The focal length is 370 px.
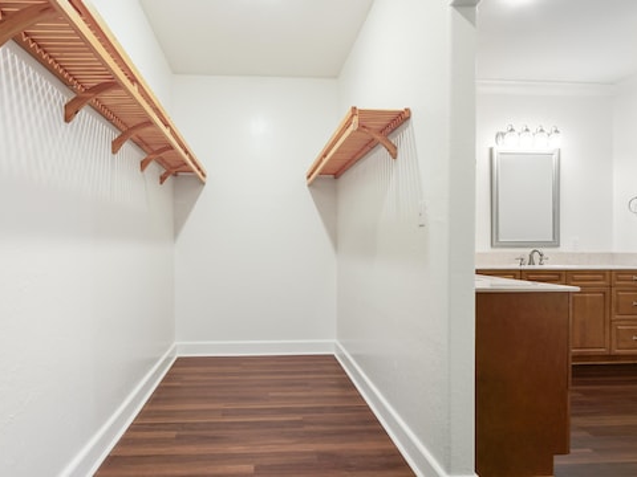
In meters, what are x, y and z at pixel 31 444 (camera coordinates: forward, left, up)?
(1.20, 1.03, -0.74)

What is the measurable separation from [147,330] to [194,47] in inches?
98.0

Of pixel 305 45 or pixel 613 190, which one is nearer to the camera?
pixel 305 45

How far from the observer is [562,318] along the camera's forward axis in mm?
1866

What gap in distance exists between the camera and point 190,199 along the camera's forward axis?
146 inches

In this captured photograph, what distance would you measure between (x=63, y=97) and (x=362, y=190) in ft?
6.93

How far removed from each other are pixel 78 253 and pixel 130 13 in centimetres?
171

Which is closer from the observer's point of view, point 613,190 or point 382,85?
point 382,85

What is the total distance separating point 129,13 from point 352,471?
9.87 feet

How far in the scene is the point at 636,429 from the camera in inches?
99.7

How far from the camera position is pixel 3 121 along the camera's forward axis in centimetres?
106

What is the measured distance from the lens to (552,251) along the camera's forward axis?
13.9 ft

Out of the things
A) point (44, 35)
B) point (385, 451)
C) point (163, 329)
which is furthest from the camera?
point (163, 329)

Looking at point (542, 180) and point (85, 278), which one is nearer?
point (85, 278)

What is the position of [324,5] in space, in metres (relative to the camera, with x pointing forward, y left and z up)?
(2.74, -0.03, 1.74)

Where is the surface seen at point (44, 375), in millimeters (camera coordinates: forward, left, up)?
(1289, 1045, -523)

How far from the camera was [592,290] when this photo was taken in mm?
3736

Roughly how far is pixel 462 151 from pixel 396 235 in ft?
2.39

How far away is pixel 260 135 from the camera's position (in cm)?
383

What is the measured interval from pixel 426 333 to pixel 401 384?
0.52 metres

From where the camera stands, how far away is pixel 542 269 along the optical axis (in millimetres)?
3715

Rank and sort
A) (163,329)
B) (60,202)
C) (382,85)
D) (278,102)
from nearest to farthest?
(60,202)
(382,85)
(163,329)
(278,102)

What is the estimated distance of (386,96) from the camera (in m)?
2.42
